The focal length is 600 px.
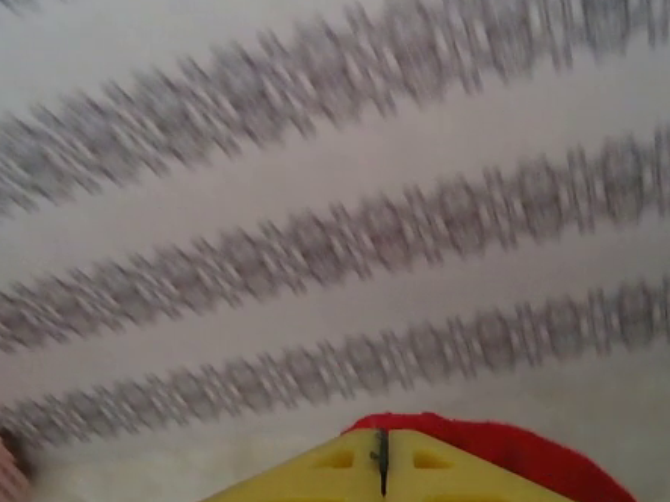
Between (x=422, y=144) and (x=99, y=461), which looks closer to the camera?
(x=422, y=144)

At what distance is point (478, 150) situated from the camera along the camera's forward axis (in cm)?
41.5

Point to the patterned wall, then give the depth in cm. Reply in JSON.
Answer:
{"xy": [383, 96], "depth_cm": 40.1}

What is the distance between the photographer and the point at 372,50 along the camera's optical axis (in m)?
0.38

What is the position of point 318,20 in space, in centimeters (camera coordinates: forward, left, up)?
(37.8, 1.0, 14.7)

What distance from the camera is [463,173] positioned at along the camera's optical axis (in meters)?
0.43

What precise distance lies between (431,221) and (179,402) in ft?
1.07

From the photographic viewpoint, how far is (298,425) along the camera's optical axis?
0.61m

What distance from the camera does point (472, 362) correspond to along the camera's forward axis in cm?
53.3

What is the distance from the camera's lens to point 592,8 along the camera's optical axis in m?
0.35

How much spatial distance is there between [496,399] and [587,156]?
0.832ft

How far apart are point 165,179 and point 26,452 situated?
413 mm

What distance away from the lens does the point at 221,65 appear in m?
0.40

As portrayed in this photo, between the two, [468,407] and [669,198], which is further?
[468,407]

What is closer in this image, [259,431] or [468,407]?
[468,407]

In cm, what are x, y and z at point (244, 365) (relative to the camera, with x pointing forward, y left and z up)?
(56.6, 8.4, -10.6)

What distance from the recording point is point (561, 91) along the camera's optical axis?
0.38 metres

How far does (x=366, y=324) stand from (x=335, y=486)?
0.45 metres
